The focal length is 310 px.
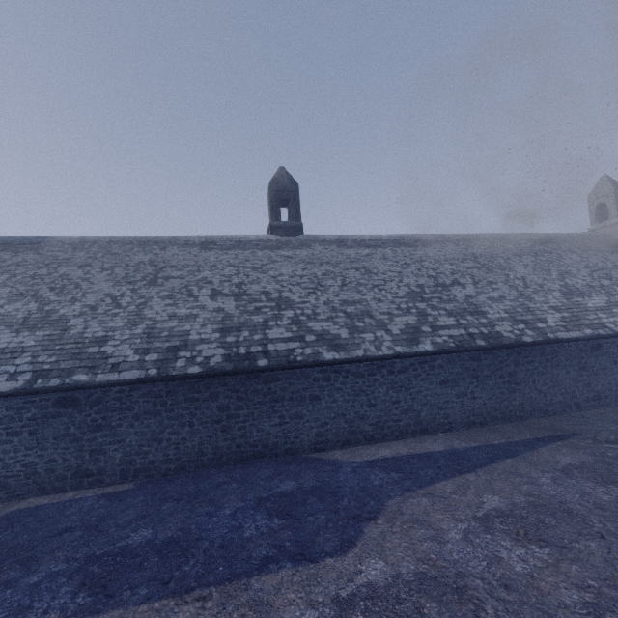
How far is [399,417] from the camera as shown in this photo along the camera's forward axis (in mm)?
10508

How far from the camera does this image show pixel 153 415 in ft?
29.4

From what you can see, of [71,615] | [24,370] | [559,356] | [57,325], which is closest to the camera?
[71,615]

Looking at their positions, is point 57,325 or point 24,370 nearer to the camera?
point 24,370

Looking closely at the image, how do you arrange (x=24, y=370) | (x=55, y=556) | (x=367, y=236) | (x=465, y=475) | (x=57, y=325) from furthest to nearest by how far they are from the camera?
(x=367, y=236) → (x=57, y=325) → (x=24, y=370) → (x=465, y=475) → (x=55, y=556)

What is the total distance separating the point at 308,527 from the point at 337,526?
580 mm

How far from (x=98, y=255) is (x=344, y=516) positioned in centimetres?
1416

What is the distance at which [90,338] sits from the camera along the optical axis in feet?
32.2

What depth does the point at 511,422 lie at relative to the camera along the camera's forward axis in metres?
11.4

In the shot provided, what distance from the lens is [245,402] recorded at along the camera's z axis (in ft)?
31.2

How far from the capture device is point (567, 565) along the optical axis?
484cm

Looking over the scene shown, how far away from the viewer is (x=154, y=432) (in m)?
8.94

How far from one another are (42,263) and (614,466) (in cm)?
2022

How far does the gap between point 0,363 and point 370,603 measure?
35.9ft

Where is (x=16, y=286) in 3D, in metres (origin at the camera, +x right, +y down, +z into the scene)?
(-10.80, -0.84, 11.43)

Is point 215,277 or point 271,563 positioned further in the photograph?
point 215,277

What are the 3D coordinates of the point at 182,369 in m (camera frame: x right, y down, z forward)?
(-3.77, 1.79, 9.18)

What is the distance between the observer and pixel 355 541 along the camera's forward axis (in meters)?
5.71

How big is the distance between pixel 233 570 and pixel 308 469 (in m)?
3.73

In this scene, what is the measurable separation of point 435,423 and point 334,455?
3857 millimetres

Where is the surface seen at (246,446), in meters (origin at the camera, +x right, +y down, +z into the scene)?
(-1.90, 4.20, 9.43)

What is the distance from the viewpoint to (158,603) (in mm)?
4676
